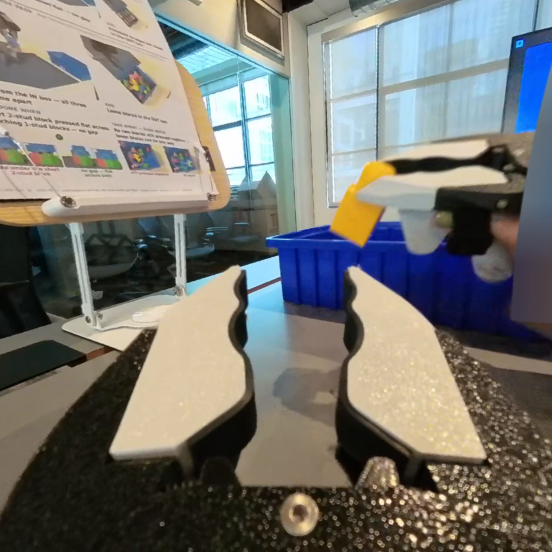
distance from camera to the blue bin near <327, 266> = 0.441 m.
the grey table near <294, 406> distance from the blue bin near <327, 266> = 0.232 m.
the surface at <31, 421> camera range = 0.259 m.
